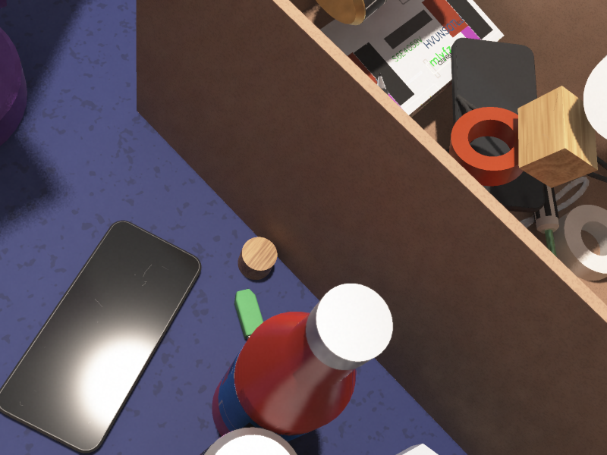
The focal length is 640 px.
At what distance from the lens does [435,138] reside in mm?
572

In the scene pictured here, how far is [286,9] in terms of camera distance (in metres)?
0.31

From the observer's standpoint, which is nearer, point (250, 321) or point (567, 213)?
point (250, 321)

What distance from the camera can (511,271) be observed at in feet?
1.00

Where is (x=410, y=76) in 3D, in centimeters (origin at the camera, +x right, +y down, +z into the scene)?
(8.5, -12.0, 51.0)

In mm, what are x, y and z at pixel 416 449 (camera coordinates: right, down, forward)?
(78, 153, 441)

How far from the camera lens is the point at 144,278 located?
1.496ft

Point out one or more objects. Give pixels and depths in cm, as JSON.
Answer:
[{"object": "cylinder", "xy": [257, 258], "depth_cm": 46.8}, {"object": "bottle", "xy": [303, 365], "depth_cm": 26.7}, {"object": "block", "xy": [556, 139], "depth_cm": 40.0}, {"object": "plug", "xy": [247, 312], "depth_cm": 46.0}]

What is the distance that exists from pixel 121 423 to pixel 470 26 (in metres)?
0.42

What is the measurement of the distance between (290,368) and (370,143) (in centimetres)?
11.8

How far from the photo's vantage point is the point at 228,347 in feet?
1.51

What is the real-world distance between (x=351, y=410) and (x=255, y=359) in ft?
0.59

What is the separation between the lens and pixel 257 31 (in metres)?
0.33

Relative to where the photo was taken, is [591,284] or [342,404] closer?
[342,404]

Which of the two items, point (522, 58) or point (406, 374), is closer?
point (406, 374)

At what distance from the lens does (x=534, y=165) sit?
413 mm

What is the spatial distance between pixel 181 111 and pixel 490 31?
280 millimetres

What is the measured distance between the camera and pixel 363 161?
0.34 m
